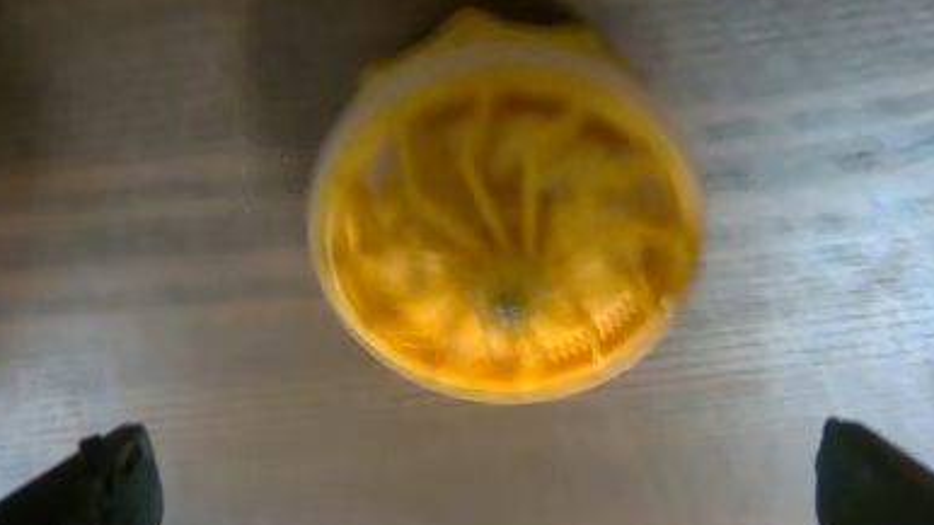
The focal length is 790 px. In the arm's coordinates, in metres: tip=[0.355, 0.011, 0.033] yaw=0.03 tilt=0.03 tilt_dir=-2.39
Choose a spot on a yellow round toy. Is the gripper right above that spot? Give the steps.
Yellow round toy: at (504, 204)
Spot straight below the gripper: (468, 387)
Offset right in the image ≈ 0.005 m
Offset up in the image ≈ 0.028 m
Image right, in the arm's axes = (cos(yaw), sin(yaw)) = (cos(0.03), sin(0.03)) = (1.000, 0.030)
Image up, in the arm's axes = (-sin(yaw), cos(yaw)) = (-0.030, 1.000)
Move = offset right * image right + offset up * image up = 0.005 * (1.000, 0.030) + 0.028 * (-0.030, 1.000) = (0.004, 0.028) m
Target = tip + move = (0.355, 0.011) + (0.004, 0.028) = (0.359, 0.039) m
Distance to move = sqrt(0.004^2 + 0.028^2) = 0.028 m
Lined up (within 0.02 m)? 0.028 >= 0.02, so no
